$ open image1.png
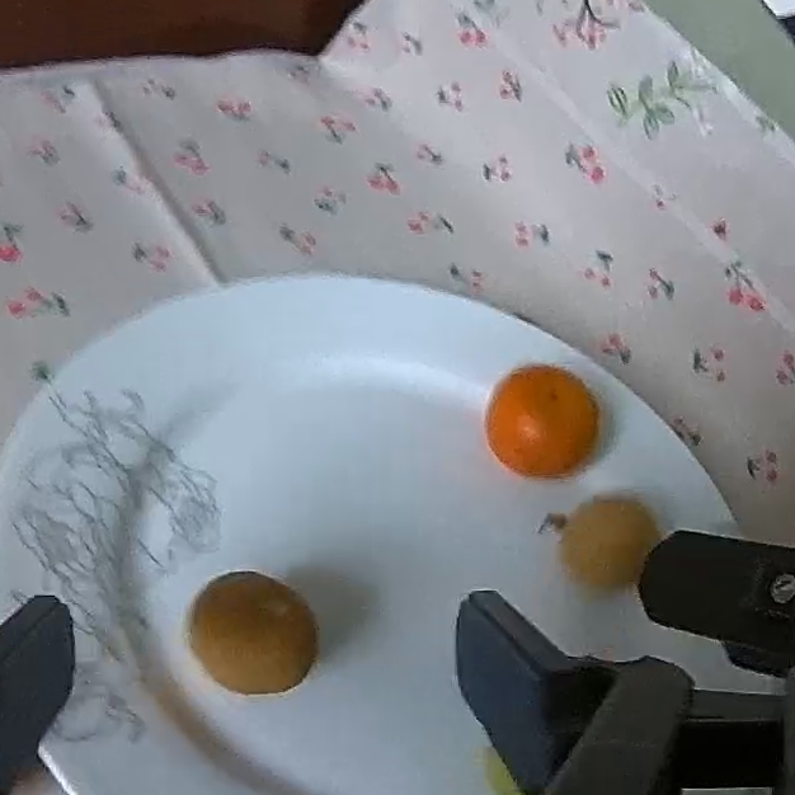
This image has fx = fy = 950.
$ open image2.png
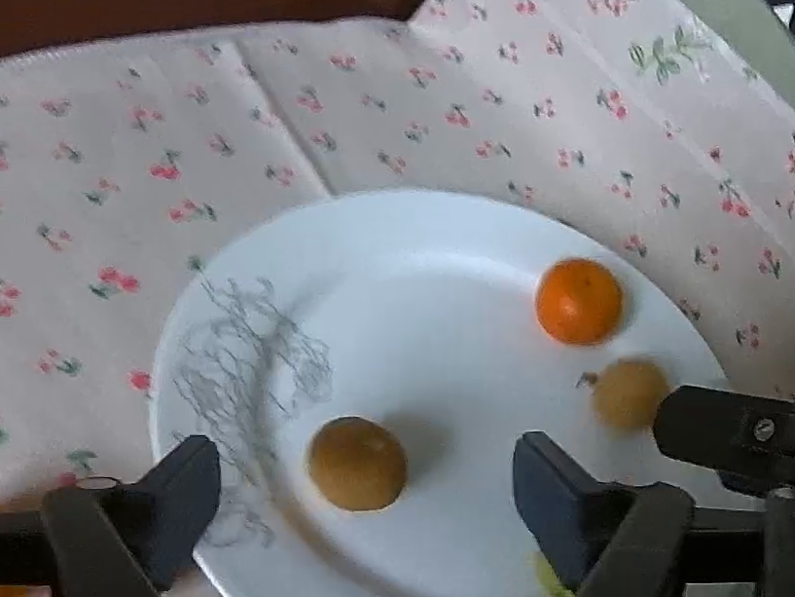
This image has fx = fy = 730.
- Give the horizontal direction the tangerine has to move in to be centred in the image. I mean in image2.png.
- left
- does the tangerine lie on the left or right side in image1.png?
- right
